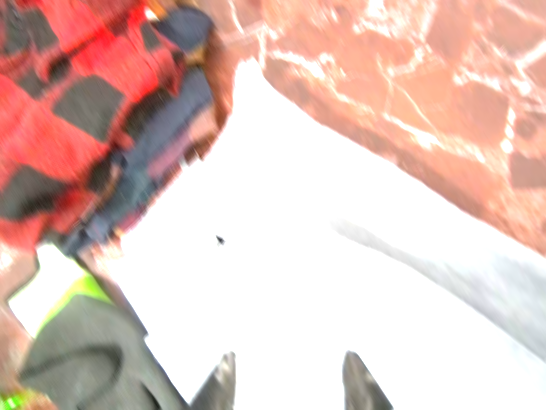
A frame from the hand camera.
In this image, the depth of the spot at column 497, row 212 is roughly 16.2 centimeters.
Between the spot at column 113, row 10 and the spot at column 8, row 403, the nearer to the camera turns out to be the spot at column 113, row 10.
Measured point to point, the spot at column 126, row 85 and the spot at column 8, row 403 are 31.5 centimeters apart.
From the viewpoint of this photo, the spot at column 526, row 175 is 16.0 centimeters away.
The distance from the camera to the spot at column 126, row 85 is 18.3 centimeters.
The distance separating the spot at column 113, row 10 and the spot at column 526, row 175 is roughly 30.7 centimeters.
